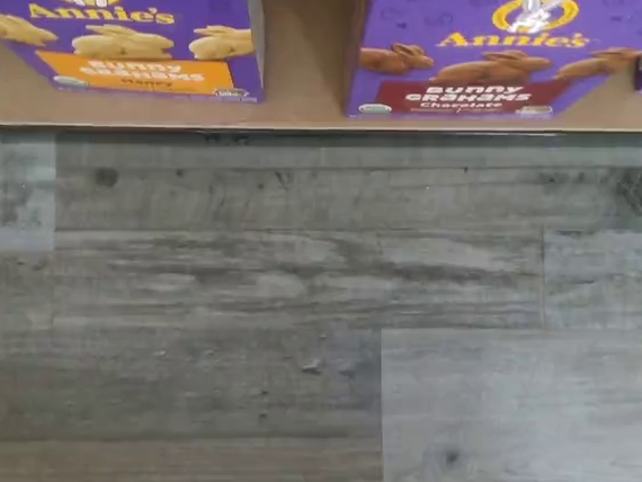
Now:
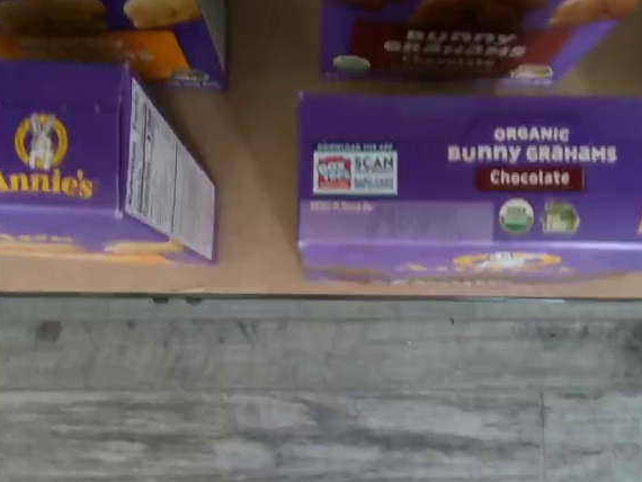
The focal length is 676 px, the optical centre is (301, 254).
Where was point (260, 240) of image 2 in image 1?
[302, 80]
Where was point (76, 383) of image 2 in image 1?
[131, 223]
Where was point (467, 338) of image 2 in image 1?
[478, 184]
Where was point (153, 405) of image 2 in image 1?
[201, 243]
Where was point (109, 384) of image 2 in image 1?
[161, 225]
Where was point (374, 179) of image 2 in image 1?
out of view
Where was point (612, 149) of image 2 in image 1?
out of view
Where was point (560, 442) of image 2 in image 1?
[558, 272]
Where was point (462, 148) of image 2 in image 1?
out of view
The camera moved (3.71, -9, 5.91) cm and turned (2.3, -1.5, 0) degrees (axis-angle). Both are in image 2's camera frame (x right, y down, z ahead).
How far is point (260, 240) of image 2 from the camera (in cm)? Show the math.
Match in image 1: (302, 80)
Lens distortion: small
Without the rotation = (302, 80) rotated by (-2.3, 1.5, 0) degrees = (320, 109)
Parallax in y = 109 - 240 = -131 px
Pixels from centre = 109 - 254 = -145 px
Depth = (focal length × move down - pixels from centre × move ahead) / parallax = (676 × (-9) - (-145) × 5.91) / (-131) = (-6084 - (-856.95)) / (-131) = -5227.05 / (-131) = 39.9 cm
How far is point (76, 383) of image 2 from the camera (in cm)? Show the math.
Match in image 1: (131, 223)
Lens distortion: small
Without the rotation = (131, 223) rotated by (-2.3, 1.5, 0) degrees = (150, 250)
Parallax in y = 250 - 383 = -133 px
Pixels from centre = 250 - 254 = -4 px
Depth = (focal length × move down - pixels from centre × move ahead) / parallax = (676 × (-9) - (-4) × 5.91) / (-133) = (-6084 - (-23.64)) / (-133) = -6060.36 / (-133) = 45.6 cm
